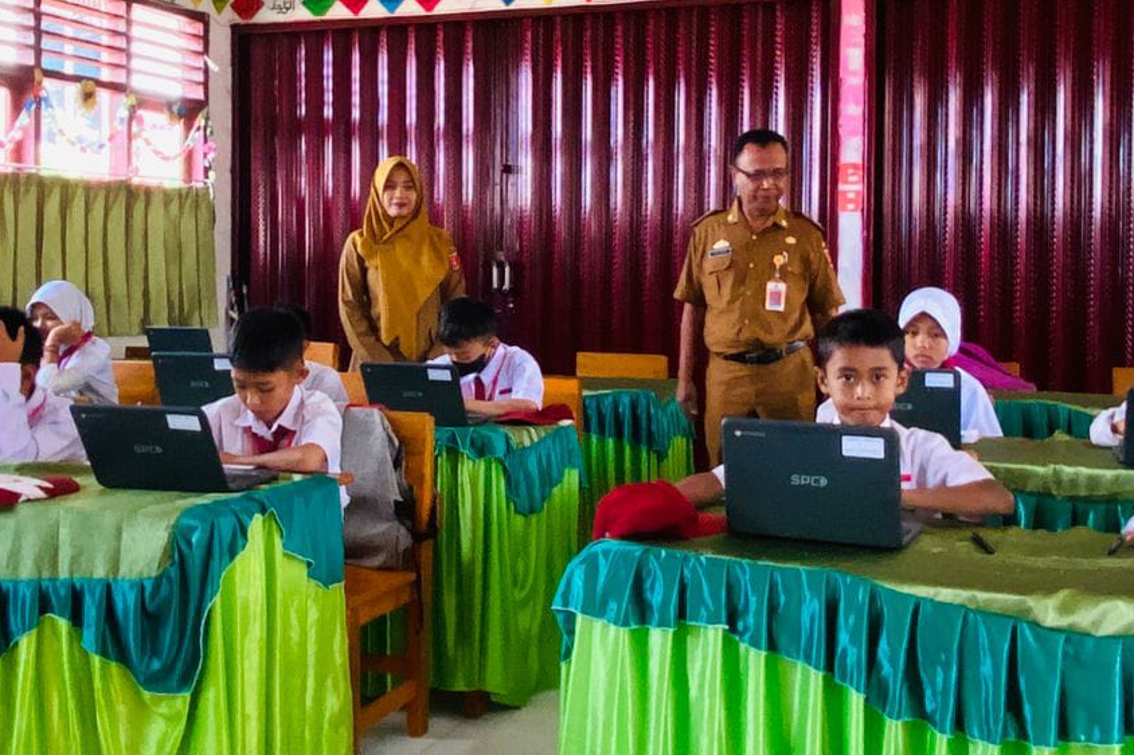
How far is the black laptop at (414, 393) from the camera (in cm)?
395.1
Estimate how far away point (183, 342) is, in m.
6.20
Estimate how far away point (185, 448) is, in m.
2.68
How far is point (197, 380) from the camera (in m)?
4.38
